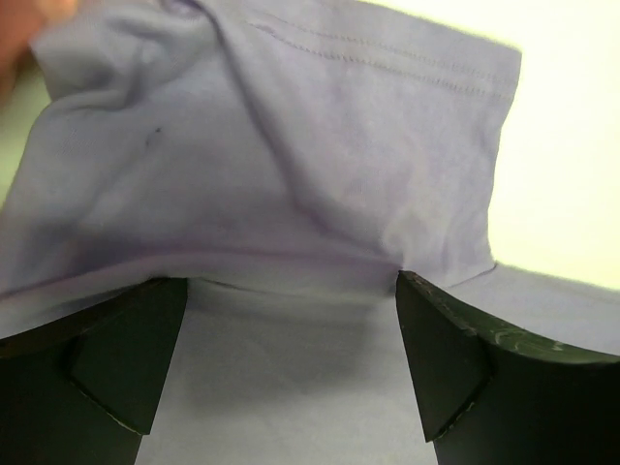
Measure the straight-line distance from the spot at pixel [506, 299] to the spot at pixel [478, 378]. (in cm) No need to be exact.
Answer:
Approx. 12 cm.
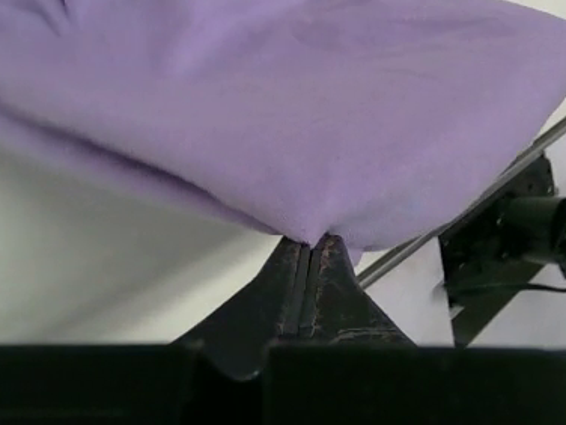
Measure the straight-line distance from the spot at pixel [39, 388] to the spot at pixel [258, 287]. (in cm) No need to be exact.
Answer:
Approx. 7 cm.
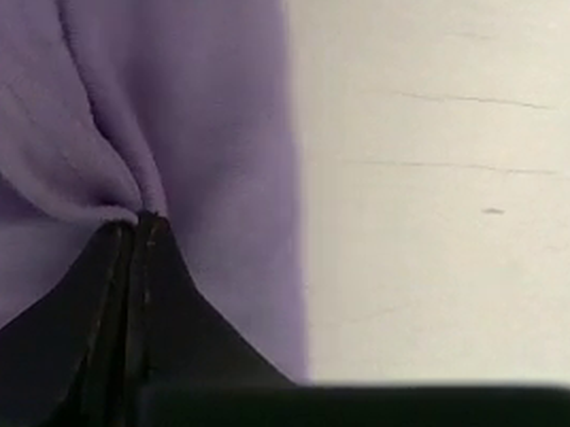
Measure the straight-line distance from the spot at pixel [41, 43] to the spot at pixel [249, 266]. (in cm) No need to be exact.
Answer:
Approx. 6 cm.
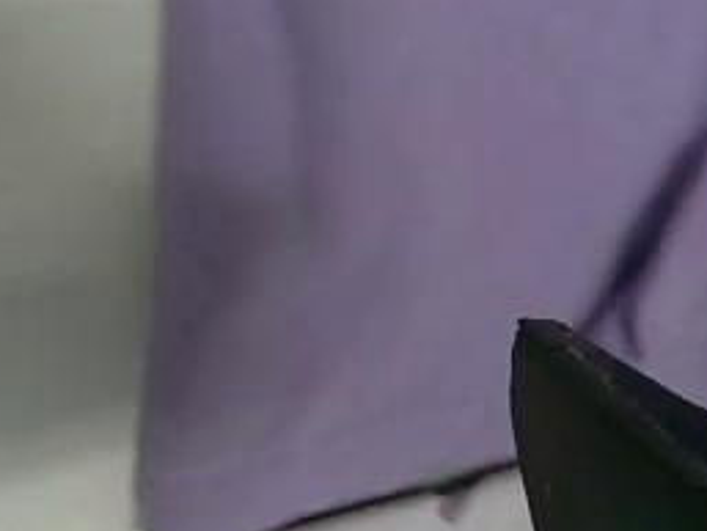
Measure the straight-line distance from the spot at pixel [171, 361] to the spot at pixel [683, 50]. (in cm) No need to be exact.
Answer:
Approx. 12 cm.
